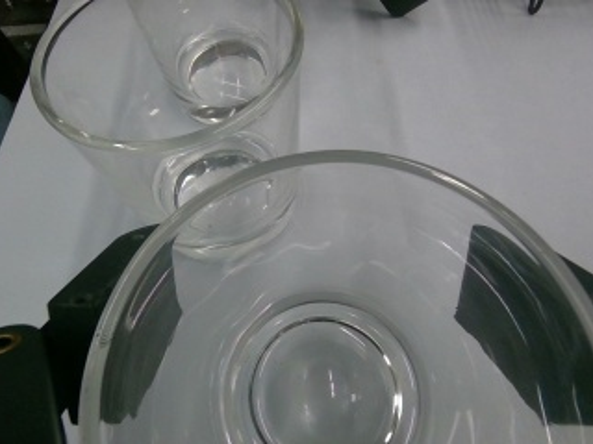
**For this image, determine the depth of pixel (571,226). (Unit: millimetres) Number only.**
168

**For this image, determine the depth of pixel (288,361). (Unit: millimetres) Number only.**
125

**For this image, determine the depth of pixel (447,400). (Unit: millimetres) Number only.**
112

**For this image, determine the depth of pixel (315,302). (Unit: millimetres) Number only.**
135

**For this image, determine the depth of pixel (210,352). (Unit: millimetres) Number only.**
119

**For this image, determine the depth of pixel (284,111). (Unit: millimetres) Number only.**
201

